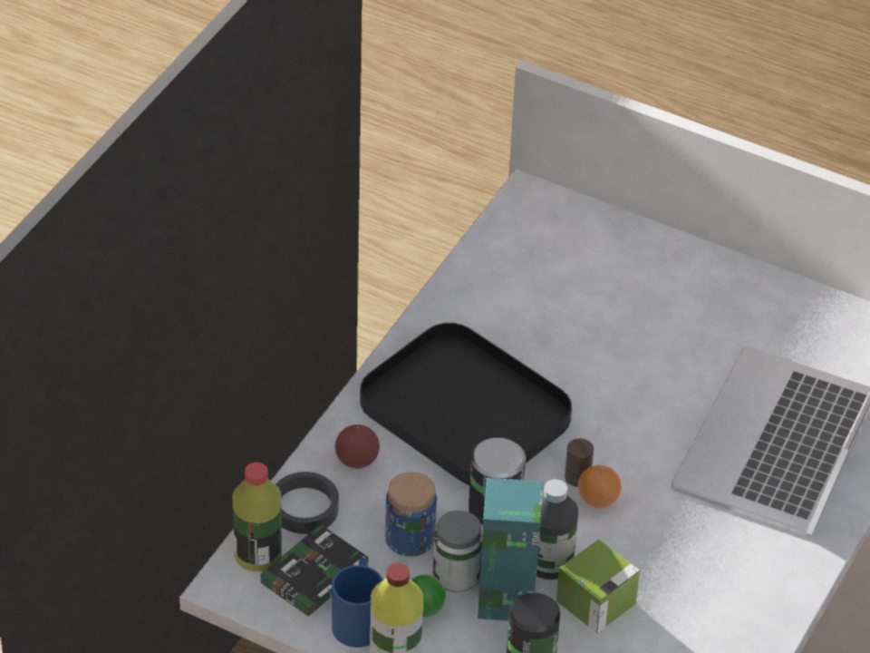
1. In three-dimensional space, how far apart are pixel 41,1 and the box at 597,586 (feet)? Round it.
About 9 feet
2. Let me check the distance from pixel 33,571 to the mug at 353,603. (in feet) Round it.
About 2 feet
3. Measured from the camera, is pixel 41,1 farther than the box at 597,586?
Yes
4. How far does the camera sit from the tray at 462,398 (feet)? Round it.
About 14 feet
